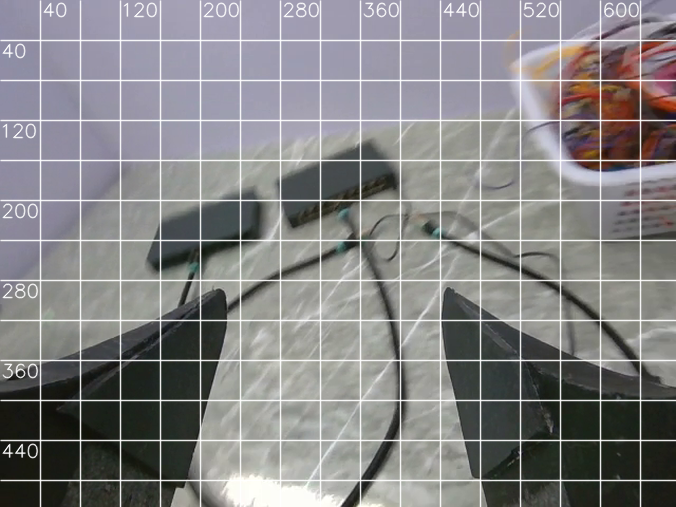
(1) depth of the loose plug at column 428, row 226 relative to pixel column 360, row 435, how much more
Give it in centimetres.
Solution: 13.6cm
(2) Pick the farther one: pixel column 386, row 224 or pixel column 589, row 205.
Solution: pixel column 386, row 224
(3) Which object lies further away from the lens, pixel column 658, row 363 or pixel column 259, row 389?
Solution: pixel column 259, row 389
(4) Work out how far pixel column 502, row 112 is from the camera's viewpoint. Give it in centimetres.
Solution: 60.8cm
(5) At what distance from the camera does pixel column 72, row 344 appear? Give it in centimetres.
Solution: 52.3cm
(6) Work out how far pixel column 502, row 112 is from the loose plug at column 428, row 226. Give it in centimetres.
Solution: 26.4cm
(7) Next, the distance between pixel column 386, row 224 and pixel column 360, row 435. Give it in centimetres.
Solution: 25.4cm
